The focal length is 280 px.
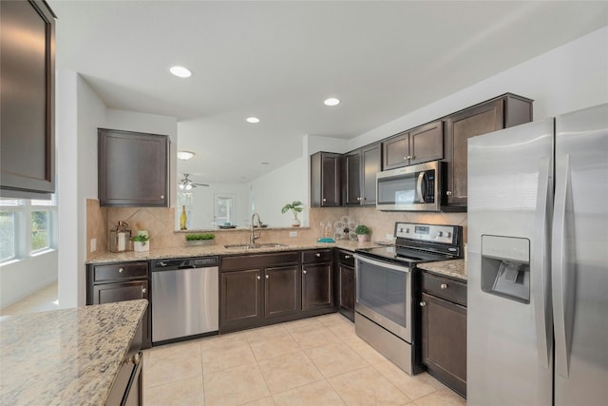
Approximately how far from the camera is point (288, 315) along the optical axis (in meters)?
3.32

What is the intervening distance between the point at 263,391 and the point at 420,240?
6.73 ft

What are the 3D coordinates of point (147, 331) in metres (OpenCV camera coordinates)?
(-1.53, 1.25, 2.73)

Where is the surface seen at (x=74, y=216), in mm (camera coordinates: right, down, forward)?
(-1961, 114, 2387)

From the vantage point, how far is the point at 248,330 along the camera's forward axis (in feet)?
10.2

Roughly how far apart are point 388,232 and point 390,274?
1.24 m

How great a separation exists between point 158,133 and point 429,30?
121 inches

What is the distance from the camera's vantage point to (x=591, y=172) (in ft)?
4.07

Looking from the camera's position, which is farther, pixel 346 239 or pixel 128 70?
pixel 346 239

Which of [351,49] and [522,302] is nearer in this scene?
[522,302]

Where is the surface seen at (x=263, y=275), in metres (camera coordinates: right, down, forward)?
(-0.46, 0.82, 3.18)

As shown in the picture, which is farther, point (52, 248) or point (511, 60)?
point (52, 248)

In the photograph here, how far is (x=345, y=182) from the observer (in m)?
4.01

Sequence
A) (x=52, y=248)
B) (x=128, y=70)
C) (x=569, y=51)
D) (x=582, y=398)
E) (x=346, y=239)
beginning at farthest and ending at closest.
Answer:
(x=52, y=248) > (x=346, y=239) > (x=128, y=70) > (x=569, y=51) > (x=582, y=398)

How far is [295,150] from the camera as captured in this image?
545cm

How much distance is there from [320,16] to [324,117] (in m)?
1.81

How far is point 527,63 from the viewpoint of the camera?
7.17 ft

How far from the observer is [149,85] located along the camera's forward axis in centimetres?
260

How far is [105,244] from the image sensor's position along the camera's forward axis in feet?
10.0

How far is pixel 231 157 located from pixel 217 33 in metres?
4.36

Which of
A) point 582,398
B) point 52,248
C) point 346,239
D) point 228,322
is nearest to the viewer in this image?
point 582,398

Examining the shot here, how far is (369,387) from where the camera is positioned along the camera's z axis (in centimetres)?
213

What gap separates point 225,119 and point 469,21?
2.76 meters
